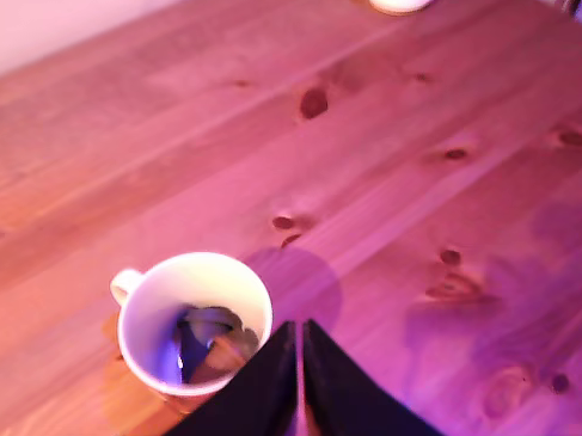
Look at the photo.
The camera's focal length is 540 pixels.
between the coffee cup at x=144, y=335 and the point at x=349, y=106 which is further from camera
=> Farther: the point at x=349, y=106
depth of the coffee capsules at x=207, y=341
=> 32.8 centimetres or so.
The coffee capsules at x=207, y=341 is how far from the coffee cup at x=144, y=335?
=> ~3.9 centimetres
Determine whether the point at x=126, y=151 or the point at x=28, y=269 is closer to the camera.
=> That's the point at x=28, y=269.
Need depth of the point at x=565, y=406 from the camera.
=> Depth: 34.8 centimetres.
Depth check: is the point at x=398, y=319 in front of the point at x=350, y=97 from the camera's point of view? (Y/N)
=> Y
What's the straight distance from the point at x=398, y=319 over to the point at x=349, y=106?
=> Around 21.5 centimetres, point to point.
